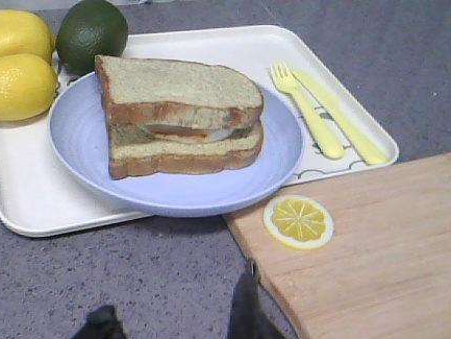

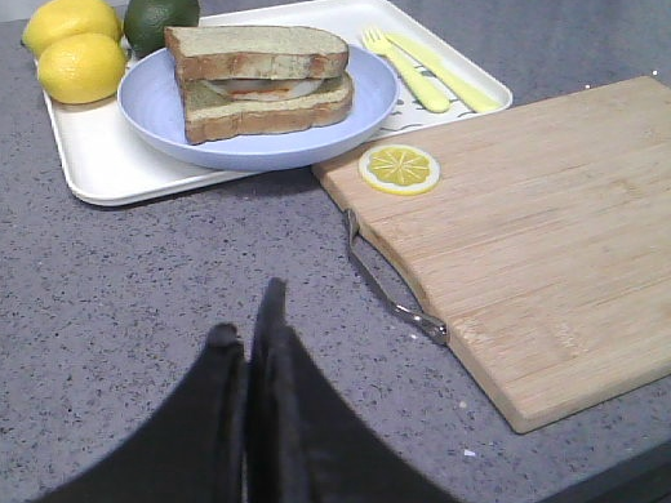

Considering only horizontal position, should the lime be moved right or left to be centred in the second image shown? right
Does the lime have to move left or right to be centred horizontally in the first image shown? right
